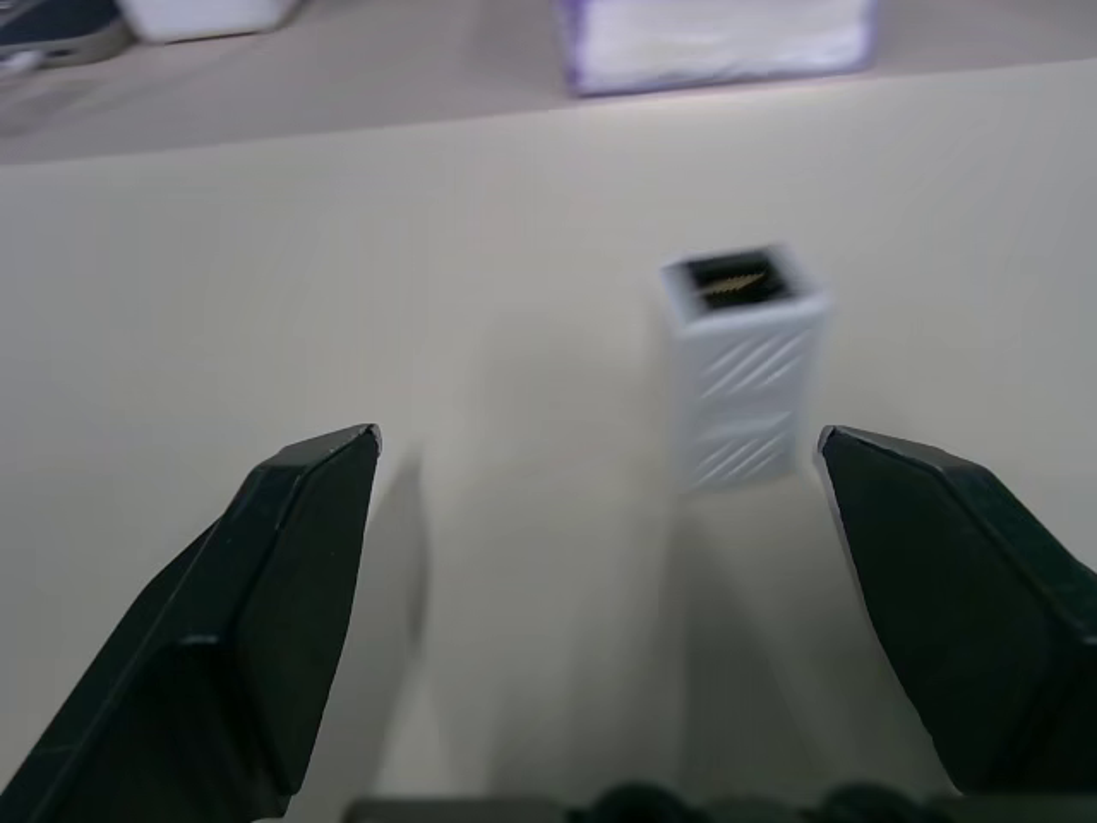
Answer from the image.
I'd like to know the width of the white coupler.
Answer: approximately 2.0 cm
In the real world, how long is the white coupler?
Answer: approximately 3.8 cm
